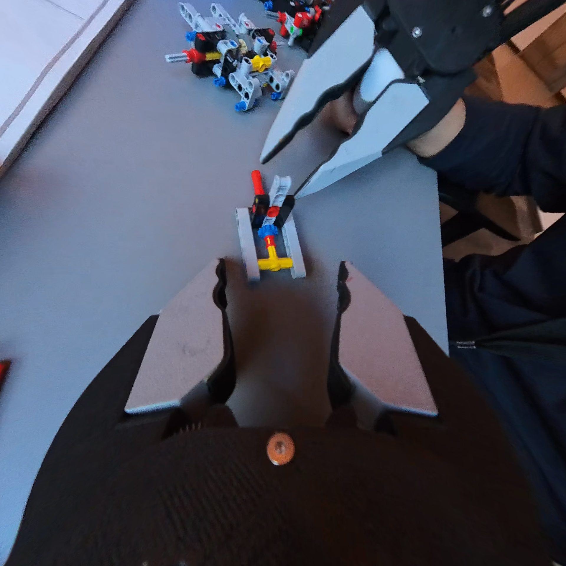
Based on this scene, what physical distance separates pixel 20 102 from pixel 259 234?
0.15 m

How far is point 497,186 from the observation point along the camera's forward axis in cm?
33.8

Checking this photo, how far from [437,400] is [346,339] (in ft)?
0.09

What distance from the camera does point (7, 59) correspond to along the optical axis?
0.13 meters

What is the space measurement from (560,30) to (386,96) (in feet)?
20.08

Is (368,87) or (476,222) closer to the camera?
(368,87)

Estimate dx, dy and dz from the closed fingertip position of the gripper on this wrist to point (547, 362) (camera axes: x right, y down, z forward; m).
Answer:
(0.234, 0.085, 0.058)

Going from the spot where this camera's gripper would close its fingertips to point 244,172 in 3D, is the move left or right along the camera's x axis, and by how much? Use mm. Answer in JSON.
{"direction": "left", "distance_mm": 30}

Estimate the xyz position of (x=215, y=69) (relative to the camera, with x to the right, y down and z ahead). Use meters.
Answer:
(-0.055, -0.172, 0.191)

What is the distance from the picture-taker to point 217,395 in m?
0.07

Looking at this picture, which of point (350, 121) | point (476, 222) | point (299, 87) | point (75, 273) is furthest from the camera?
point (476, 222)

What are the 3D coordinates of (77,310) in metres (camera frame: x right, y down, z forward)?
(-0.101, 0.013, 0.117)

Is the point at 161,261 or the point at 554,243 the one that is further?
the point at 554,243

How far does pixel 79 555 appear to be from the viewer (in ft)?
0.12

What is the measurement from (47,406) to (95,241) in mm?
80

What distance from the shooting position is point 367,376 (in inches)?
2.70

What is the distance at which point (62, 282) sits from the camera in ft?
0.39

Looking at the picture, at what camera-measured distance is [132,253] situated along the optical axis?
0.441ft

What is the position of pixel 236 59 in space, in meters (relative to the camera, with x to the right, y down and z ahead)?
(-0.035, -0.170, 0.180)

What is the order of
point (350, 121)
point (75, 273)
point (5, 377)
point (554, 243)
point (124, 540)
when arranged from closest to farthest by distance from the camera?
1. point (124, 540)
2. point (5, 377)
3. point (75, 273)
4. point (350, 121)
5. point (554, 243)

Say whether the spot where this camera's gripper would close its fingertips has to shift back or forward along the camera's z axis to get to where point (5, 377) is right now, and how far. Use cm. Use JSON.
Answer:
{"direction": "back", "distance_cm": 5.2}

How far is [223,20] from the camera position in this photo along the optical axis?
198mm

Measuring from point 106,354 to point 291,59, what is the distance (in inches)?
12.54

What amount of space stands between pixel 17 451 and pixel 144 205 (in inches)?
5.01

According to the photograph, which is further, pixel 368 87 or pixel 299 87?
pixel 368 87

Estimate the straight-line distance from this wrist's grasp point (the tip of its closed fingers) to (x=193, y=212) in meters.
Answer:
0.07

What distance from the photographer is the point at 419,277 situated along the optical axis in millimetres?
232
